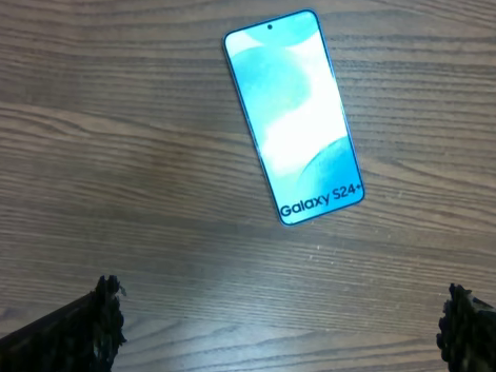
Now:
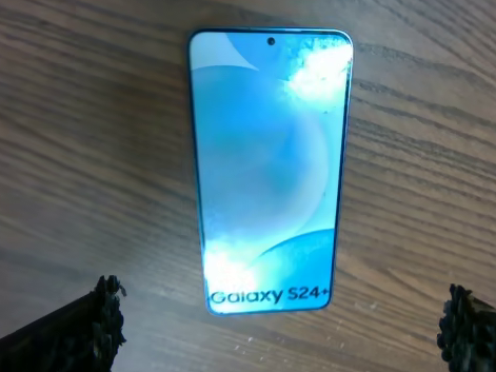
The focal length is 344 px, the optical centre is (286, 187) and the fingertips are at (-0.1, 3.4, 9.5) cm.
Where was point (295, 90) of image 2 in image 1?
[292, 50]
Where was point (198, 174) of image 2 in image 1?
[250, 125]
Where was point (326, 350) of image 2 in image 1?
[379, 243]
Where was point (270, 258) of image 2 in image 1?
[311, 171]
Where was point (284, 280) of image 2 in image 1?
[327, 185]
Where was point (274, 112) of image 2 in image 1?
[283, 68]
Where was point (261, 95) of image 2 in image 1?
[273, 59]
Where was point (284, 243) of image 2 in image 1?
[317, 156]
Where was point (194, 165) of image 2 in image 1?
[246, 119]
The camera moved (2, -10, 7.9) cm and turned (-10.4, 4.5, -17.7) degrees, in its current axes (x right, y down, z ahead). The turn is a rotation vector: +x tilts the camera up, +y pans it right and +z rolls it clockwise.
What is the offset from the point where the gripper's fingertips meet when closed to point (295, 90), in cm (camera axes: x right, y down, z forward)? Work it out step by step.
Match in image 1: (292, 50)
Lens distortion: small
With the camera's turn undone = (292, 50) rotated by (10.4, -4.5, 17.7) degrees = (320, -22)
Parallax in y = -22 - 90 = -112 px
Pixels from centre = -22 - 187 = -209 px
Depth = (focal length * move down - pixels from centre * move ahead) / parallax = (344 * (-10) - (-209) * 7.9) / (-112) = (-3440 - (-1651.1)) / (-112) = -1788.9 / (-112) = 16.0 cm
Right of the camera = (x - centre x) * depth / focal length = (295 - 286) * 16.0 / 344 = 0.4 cm
Down from the camera = (y - centre y) * depth / focal length = (90 - 187) * 16.0 / 344 = -4.5 cm
Offset = (right, down, depth) - fingertips = (0.4, -4.5, 16.0) - (-0.1, 3.4, 9.5) = (0.5, -7.9, 6.5) cm
Would the fingertips close on that exact spot? no
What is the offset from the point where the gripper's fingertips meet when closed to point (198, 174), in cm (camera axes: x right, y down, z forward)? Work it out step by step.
Match in image 1: (250, 125)
Lens distortion: small
With the camera's turn undone = (250, 125) rotated by (10.4, -4.5, 17.7) degrees = (252, 45)
Parallax in y = 45 - 174 = -129 px
Pixels from centre = 45 - 187 = -142 px
Depth = (focal length * move down - pixels from centre * move ahead) / parallax = (344 * (-10) - (-142) * 7.9) / (-129) = (-3440 - (-1121.8)) / (-129) = -2318.2 / (-129) = 18.0 cm
Right of the camera = (x - centre x) * depth / focal length = (198 - 286) * 18.0 / 344 = -4.6 cm
Down from the camera = (y - centre y) * depth / focal length = (174 - 187) * 18.0 / 344 = -0.7 cm
Offset = (right, down, depth) - fingertips = (-4.6, -0.7, 18.0) - (-0.1, 3.4, 9.5) = (-4.5, -4.1, 8.5) cm
Would the fingertips close on that exact spot? no
